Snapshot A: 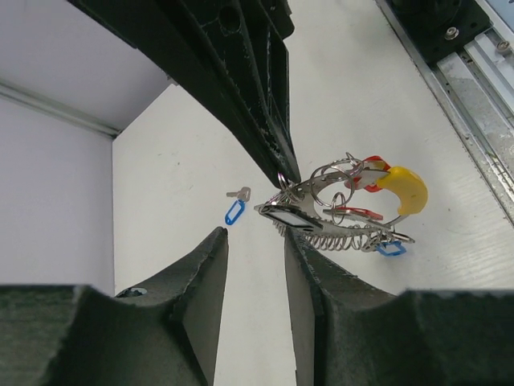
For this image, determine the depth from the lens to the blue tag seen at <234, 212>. 515 millimeters
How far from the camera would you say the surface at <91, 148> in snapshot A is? 835 millimeters
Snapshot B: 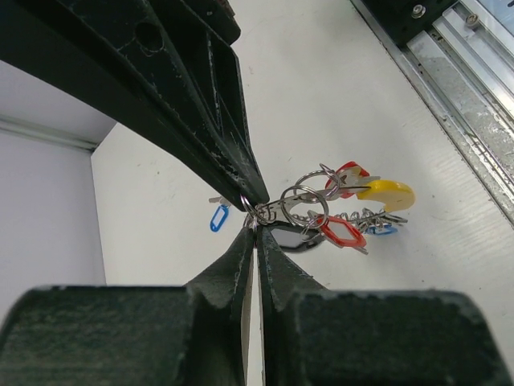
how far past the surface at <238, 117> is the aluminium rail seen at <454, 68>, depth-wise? 168 millimeters
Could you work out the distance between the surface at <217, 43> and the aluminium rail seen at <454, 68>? 288 millimeters
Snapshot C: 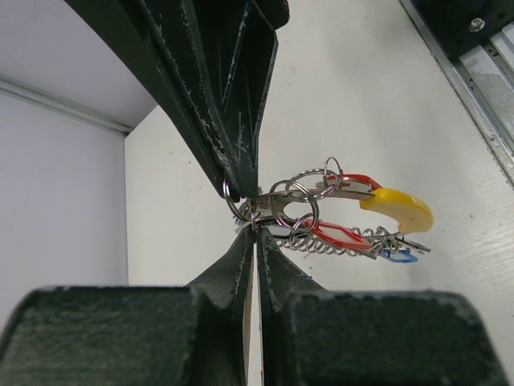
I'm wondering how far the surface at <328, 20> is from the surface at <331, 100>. 134 millimeters
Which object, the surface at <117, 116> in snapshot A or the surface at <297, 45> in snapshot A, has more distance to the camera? The surface at <117, 116> in snapshot A
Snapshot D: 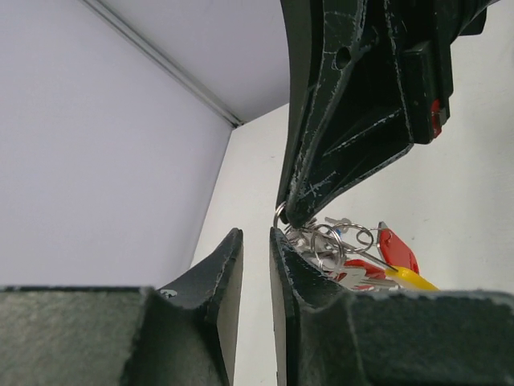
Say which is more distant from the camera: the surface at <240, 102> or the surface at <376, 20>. The surface at <240, 102>
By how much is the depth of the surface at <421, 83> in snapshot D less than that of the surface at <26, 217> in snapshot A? 498 millimeters
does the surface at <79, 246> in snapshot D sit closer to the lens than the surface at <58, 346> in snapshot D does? No
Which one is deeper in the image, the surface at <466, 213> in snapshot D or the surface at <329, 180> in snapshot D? The surface at <466, 213> in snapshot D
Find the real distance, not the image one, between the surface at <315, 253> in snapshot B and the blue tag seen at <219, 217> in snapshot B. 178 millimeters
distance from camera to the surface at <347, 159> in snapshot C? 409 millimeters
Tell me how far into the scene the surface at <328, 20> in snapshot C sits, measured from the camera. 473 millimeters
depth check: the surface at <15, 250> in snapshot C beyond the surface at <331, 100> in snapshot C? Yes
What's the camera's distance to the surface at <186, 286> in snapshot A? 79 millimeters
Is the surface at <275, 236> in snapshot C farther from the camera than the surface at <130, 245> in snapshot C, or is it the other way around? The surface at <130, 245> in snapshot C
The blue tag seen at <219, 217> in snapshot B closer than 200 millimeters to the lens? No
